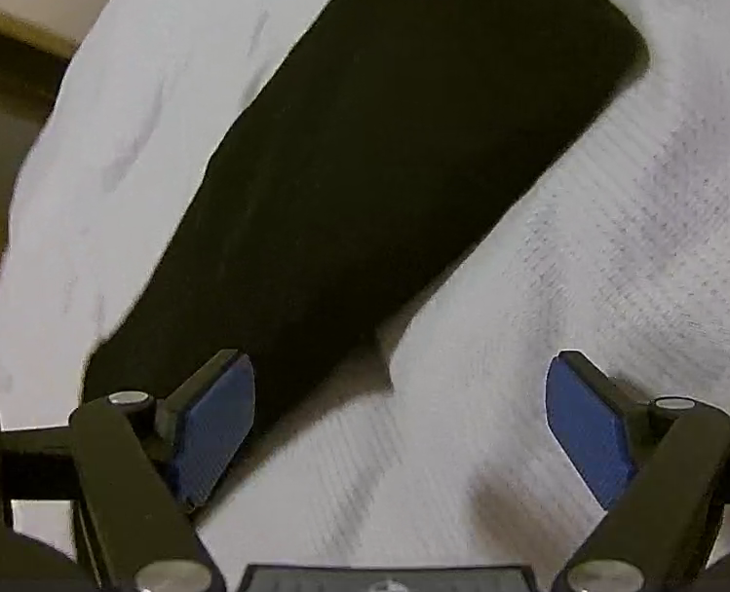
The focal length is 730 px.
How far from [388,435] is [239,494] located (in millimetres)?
102

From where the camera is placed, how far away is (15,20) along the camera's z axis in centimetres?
187.0

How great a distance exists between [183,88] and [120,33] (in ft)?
1.393

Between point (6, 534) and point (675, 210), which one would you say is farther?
point (675, 210)

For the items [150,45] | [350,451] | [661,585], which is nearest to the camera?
[661,585]

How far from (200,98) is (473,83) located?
386 millimetres

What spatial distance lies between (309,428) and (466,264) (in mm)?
98

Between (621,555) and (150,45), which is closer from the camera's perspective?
(621,555)

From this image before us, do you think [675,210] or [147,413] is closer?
[147,413]

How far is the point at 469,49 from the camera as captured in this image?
0.241 metres

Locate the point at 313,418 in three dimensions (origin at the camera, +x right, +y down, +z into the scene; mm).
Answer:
(-20, 48, 280)

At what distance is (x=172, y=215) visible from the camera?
0.546 m

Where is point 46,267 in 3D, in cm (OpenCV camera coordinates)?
(-36.9, -2.6, 78.4)

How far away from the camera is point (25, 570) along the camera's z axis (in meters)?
0.059

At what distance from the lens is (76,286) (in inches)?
27.57

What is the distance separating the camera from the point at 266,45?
49.3cm

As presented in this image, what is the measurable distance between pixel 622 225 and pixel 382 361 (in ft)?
0.341

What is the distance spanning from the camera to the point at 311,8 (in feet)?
1.466

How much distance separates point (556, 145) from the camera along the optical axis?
0.204 m

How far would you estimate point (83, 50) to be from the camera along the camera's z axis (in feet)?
4.101

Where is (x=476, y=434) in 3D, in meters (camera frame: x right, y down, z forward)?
(0.032, 0.040, 0.205)

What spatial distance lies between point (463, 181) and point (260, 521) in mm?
162

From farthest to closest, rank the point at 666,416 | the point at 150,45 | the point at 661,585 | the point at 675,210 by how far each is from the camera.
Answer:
the point at 150,45 > the point at 675,210 > the point at 666,416 > the point at 661,585
